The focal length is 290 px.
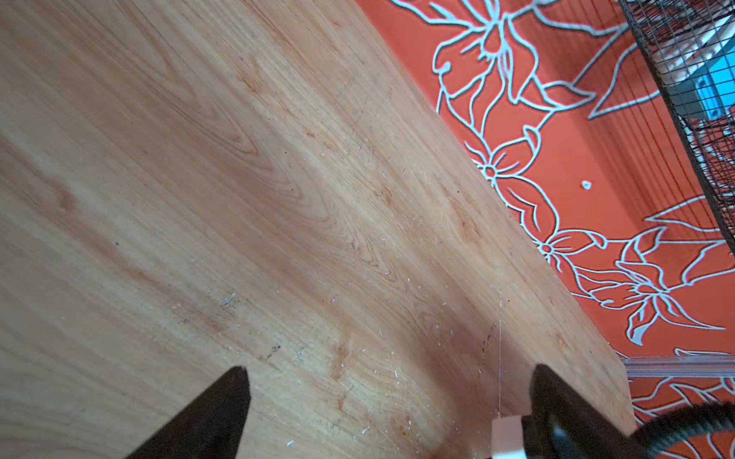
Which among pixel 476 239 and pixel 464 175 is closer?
pixel 476 239

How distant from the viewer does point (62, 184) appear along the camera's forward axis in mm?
185

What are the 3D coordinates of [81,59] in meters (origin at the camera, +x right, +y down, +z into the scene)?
(-0.198, -0.111, 0.210)

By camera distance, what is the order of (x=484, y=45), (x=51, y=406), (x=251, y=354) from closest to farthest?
(x=51, y=406) < (x=251, y=354) < (x=484, y=45)

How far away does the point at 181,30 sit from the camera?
0.260m

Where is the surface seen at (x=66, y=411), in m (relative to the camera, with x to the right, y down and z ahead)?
(-0.152, 0.086, 0.162)

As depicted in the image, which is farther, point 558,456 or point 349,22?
point 349,22

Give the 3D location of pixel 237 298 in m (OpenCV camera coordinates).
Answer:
(-0.096, 0.048, 0.224)

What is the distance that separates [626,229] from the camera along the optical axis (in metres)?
0.539

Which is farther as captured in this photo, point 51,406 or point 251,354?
point 251,354

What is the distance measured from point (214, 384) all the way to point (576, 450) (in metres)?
0.101

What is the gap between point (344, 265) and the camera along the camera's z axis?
0.955 ft

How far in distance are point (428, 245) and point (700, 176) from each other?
15.57 inches

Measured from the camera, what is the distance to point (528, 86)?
45.3 cm

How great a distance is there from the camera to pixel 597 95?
0.421 meters

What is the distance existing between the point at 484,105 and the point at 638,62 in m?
0.216

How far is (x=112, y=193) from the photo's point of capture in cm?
19.8

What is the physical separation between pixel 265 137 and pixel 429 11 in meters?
0.355

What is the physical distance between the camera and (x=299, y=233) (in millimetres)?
271

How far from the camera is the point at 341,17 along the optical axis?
16.46 inches

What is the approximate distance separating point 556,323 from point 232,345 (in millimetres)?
587

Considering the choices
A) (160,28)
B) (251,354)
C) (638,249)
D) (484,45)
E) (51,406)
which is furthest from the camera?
(638,249)

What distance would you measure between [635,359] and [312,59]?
1050mm
